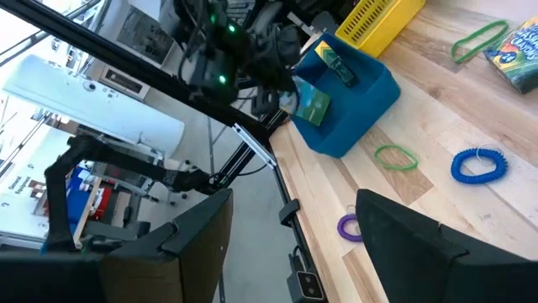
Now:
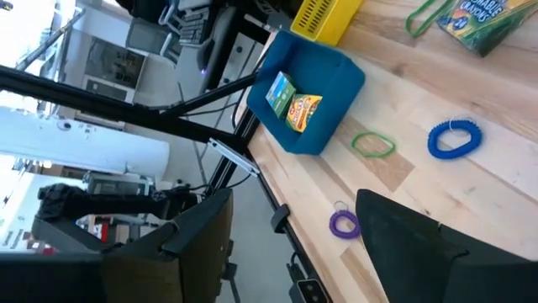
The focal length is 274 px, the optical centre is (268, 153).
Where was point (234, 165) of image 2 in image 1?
[253, 153]
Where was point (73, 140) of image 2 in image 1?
[95, 101]
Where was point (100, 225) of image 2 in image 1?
[103, 189]
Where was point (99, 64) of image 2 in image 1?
[132, 34]
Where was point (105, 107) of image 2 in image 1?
[146, 73]
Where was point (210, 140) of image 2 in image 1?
[235, 124]
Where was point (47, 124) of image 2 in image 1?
[74, 82]
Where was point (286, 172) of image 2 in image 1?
[303, 169]
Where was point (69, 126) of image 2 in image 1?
[94, 88]
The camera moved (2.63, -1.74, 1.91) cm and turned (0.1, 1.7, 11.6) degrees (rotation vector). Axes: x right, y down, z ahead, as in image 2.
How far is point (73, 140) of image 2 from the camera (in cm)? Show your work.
Match in image 1: (95, 101)
Lens distortion: small
Corrected for the turn = (95, 101) rotated by (-0.1, -1.7, -11.6) degrees = (76, 138)
Disparity in x = 76 - 73 = 3 px, too small to triangulate
Estimated depth ≈ 342.2 cm
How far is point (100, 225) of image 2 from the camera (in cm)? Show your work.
Match in image 1: (103, 189)
Lens distortion: small
Corrected for the turn = (103, 189) rotated by (-0.1, -1.7, -11.6) degrees = (103, 224)
Disparity in x = 103 - 100 = 3 px, too small to triangulate
Estimated depth ≈ 341.5 cm
